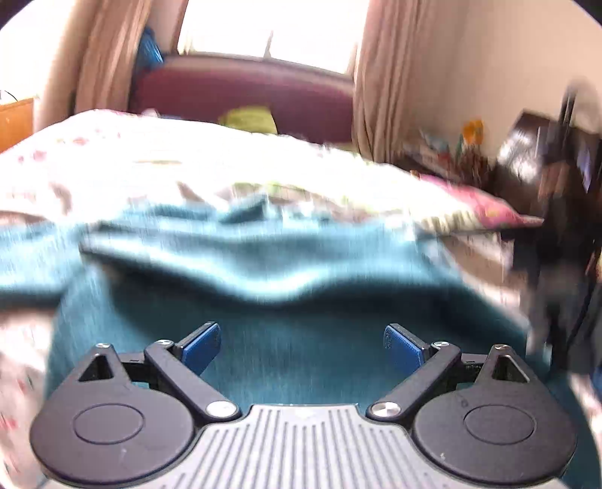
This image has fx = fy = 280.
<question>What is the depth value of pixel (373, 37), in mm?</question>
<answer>1417 millimeters</answer>
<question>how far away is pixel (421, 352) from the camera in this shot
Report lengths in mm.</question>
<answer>98 millimeters</answer>
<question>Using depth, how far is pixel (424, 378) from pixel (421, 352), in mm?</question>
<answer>28 millimeters</answer>
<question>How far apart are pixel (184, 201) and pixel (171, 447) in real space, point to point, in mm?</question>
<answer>362 millimeters</answer>
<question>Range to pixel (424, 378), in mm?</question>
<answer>72 millimeters</answer>
